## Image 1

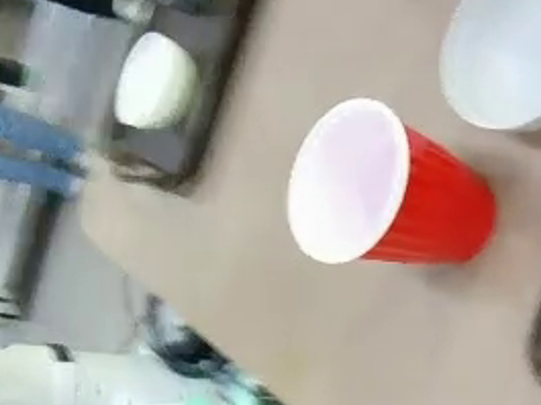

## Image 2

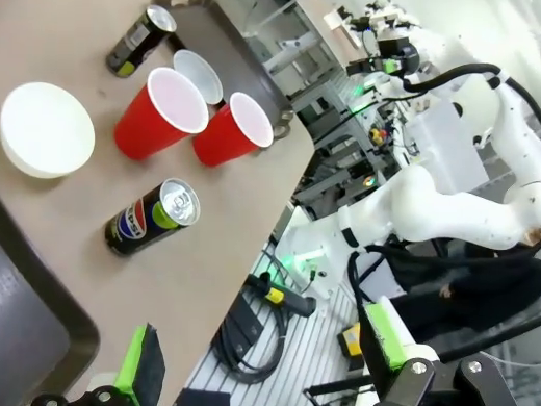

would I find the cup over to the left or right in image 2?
left
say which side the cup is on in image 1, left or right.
right
